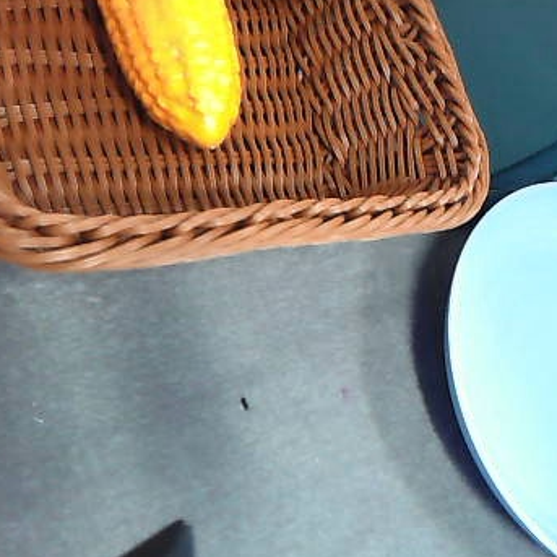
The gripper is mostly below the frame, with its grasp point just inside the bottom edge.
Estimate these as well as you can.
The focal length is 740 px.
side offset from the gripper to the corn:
75 millimeters left
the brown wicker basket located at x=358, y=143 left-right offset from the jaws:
12 millimeters left
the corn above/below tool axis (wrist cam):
92 millimeters up
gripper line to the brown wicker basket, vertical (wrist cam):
47 millimeters up
